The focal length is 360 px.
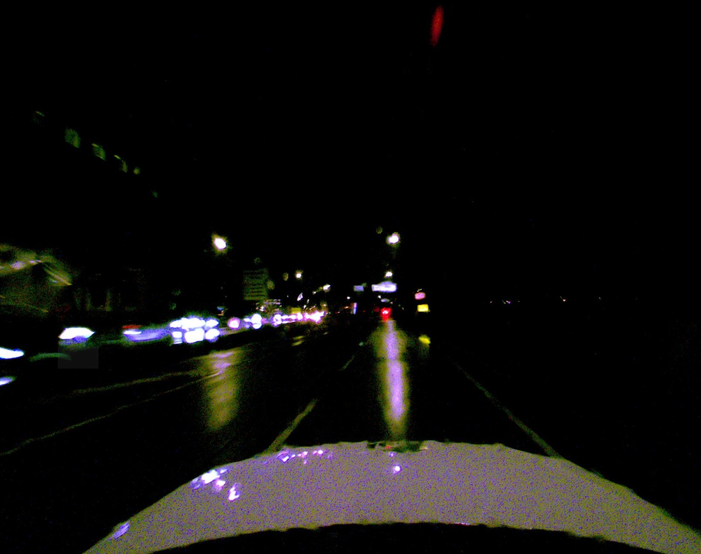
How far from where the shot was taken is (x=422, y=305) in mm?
33148

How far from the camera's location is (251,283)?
76.0 feet

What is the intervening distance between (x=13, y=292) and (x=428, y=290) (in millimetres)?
50228

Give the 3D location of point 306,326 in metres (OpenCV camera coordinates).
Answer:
(-3.98, 4.62, 33.98)

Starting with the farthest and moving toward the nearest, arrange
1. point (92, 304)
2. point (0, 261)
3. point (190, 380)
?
point (92, 304)
point (0, 261)
point (190, 380)

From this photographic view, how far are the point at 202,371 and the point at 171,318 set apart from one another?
153 ft

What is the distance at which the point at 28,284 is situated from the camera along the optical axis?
48060 millimetres

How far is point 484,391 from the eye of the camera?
20.2ft

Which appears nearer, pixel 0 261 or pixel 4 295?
pixel 0 261

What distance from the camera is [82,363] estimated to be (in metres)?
10.4

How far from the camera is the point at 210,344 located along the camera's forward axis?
49.3 feet

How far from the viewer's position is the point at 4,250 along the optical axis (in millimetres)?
22018

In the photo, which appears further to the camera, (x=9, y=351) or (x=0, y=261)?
(x=0, y=261)

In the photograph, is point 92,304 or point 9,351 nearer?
point 9,351

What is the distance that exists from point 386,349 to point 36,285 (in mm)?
53273

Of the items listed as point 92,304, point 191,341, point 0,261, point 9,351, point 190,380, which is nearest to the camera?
point 190,380

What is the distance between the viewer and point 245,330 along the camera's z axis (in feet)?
75.0

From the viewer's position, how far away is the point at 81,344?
15.8 metres

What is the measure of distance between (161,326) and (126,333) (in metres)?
28.6

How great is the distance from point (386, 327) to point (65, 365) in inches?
2579

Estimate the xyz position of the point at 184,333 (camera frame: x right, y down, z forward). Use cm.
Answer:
(-1578, 544, 3628)

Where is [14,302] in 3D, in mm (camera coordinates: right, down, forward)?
(-40381, 3241, 48241)

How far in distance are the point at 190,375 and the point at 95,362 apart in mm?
3609
